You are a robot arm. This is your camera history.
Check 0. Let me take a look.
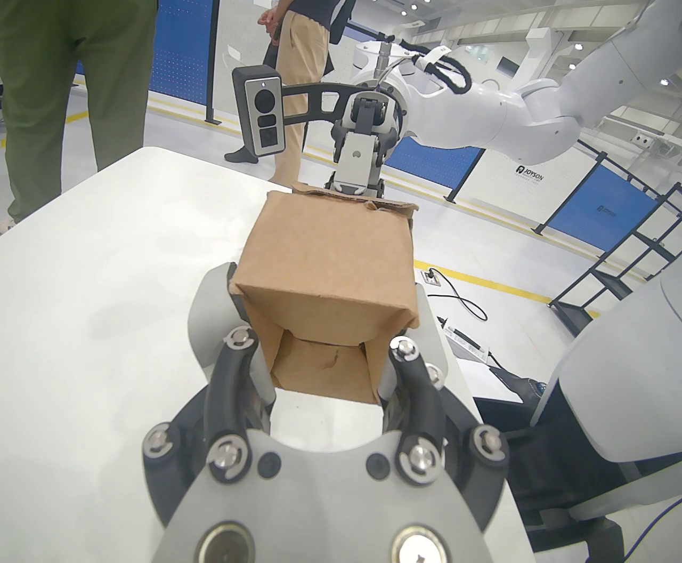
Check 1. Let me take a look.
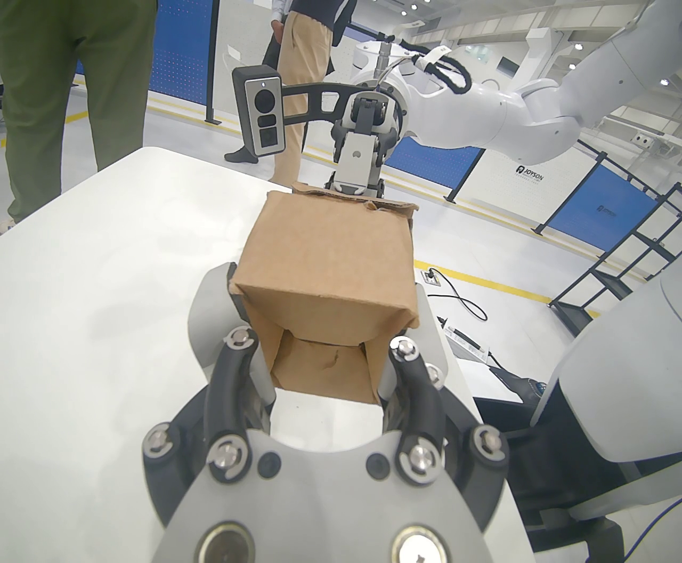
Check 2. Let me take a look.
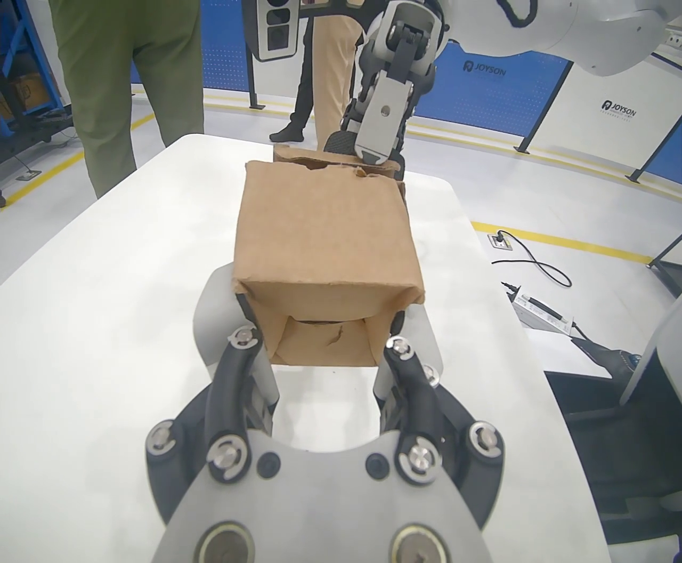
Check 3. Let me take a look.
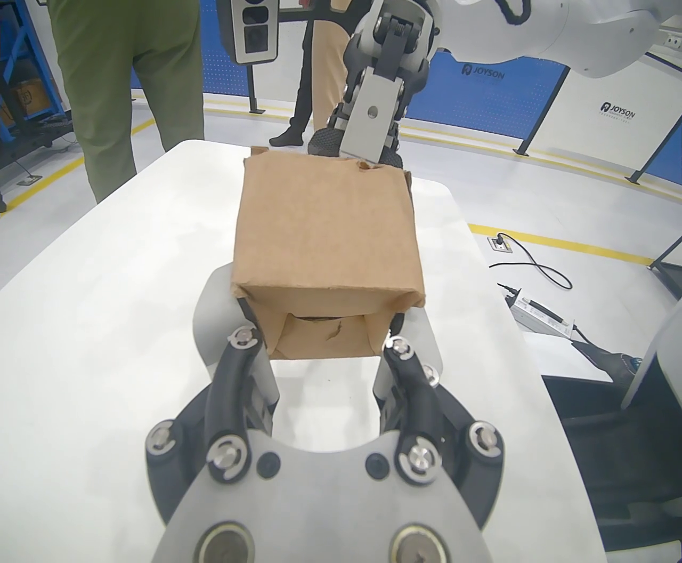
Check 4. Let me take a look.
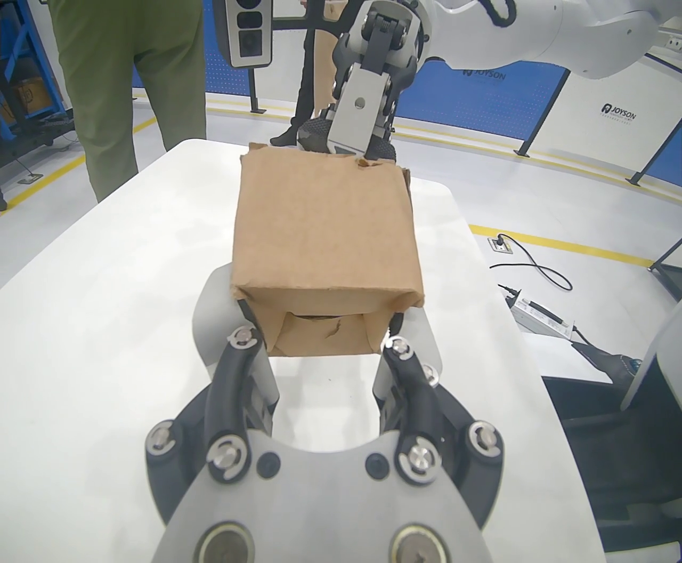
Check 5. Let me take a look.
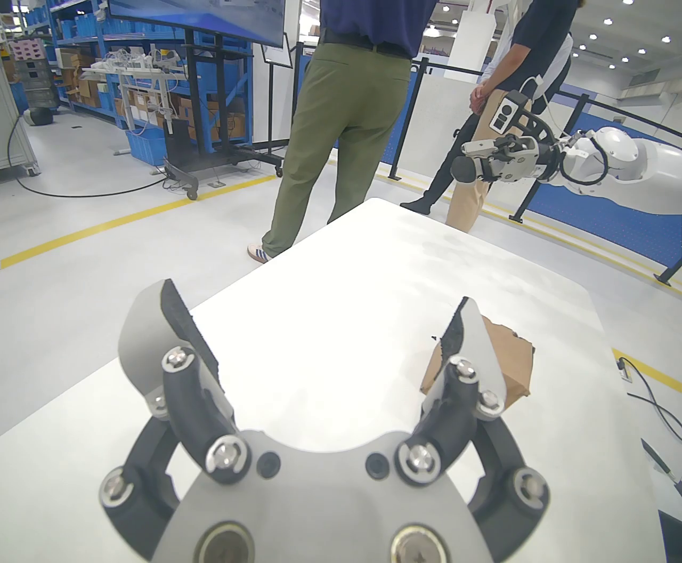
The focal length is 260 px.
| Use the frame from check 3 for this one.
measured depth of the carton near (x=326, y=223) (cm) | 10.1 |
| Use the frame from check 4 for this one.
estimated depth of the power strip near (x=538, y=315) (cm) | 104.6 |
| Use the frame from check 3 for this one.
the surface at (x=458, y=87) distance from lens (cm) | 235.0 |
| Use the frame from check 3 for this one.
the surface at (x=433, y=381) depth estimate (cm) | 8.3 |
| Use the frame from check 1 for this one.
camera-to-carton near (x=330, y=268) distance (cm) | 10.7 |
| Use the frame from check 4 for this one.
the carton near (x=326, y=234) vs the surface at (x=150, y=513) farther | surface at (x=150, y=513) |
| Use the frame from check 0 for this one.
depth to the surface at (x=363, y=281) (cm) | 10.5 |
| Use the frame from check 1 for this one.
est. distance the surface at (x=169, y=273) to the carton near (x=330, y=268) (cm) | 27.8 |
